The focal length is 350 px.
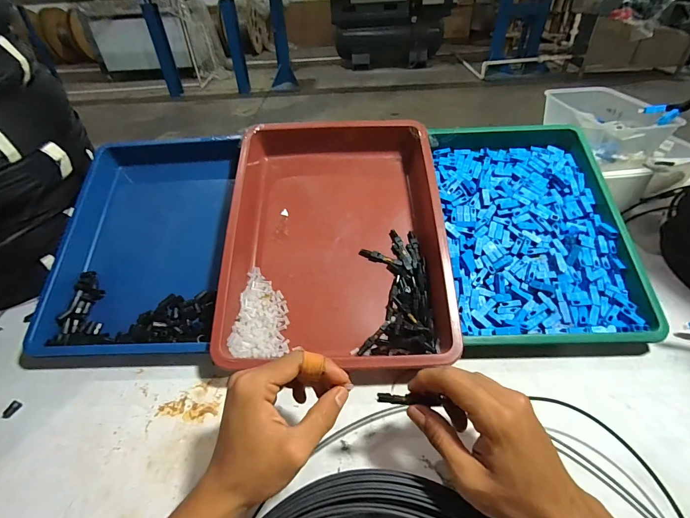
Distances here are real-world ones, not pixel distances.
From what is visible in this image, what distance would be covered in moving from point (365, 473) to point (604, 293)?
1.132ft

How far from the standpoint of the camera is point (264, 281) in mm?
449

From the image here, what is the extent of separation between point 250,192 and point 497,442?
0.420 metres

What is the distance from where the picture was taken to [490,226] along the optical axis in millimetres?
467

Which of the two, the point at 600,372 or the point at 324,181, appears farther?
the point at 324,181

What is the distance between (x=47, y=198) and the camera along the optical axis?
45.2 cm

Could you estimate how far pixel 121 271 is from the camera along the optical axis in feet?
1.548

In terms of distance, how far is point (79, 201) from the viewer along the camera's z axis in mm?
477

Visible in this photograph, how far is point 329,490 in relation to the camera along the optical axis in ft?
0.913

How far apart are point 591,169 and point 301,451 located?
512 millimetres

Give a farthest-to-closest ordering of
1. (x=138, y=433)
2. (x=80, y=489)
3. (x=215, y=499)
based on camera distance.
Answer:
(x=138, y=433) > (x=80, y=489) > (x=215, y=499)

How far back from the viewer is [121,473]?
322 millimetres

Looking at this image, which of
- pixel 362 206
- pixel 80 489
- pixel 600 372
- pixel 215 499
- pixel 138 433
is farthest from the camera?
pixel 362 206

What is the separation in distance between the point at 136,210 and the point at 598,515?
0.599 m

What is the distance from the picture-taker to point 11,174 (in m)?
0.404

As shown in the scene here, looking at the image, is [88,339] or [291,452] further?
[88,339]

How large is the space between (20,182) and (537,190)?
66.7cm

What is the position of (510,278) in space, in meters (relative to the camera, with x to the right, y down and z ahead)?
(0.207, 0.024, 0.443)

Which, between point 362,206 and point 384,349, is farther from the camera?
point 362,206

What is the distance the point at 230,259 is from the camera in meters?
0.413

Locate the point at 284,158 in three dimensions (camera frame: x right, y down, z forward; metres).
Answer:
(-0.095, -0.157, 0.538)

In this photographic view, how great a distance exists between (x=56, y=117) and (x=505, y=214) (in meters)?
0.625

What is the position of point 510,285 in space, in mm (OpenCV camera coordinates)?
(206, 32, 439)
